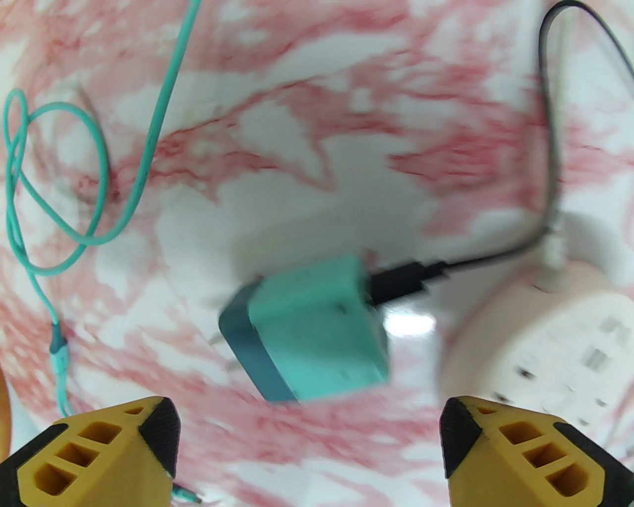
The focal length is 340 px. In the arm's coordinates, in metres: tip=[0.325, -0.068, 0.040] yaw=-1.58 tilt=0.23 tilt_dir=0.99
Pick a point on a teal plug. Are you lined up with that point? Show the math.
Teal plug: pixel (306, 331)
Going straight down, the gripper lands at: (295, 389)
Offset right in the picture ≈ 0.003 m
Offset up in the picture ≈ 0.023 m
Picture right, in the arm's axes = (cos(yaw), sin(yaw)) = (cos(-1.58), sin(-1.58)) = (-0.009, -1.000)
Picture up, in the arm's axes = (-sin(yaw), cos(yaw)) = (1.000, -0.009)
Move = offset right × picture right + offset up × picture up = 0.003 × (-0.009, -1.000) + 0.023 × (1.000, -0.009) = (0.023, -0.003) m
Target = tip + move = (0.325, -0.068) + (0.023, -0.003) = (0.348, -0.071) m
Length of the move = √(0.023² + (-0.003)²) = 0.023 m
Lined up (within 0.02 m)? 0.023 ≥ 0.02, so no
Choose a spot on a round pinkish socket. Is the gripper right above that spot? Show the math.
Round pinkish socket: pixel (559, 337)
Going straight down, the gripper lands at: (295, 389)
Offset right in the picture ≈ 0.087 m
Offset up in the picture ≈ 0.023 m
Picture right, in the arm's axes = (cos(yaw), sin(yaw)) = (cos(-1.58), sin(-1.58)) = (-0.009, -1.000)
Picture up, in the arm's axes = (-sin(yaw), cos(yaw)) = (1.000, -0.009)
Move = offset right × picture right + offset up × picture up = 0.087 × (-0.009, -1.000) + 0.023 × (1.000, -0.009) = (0.022, -0.087) m
Target = tip + move = (0.325, -0.068) + (0.022, -0.087) = (0.347, -0.155) m
Length of the move = √(0.022² + (-0.087)²) = 0.090 m
Lined up (within 0.02 m)? 0.090 ≥ 0.02, so no
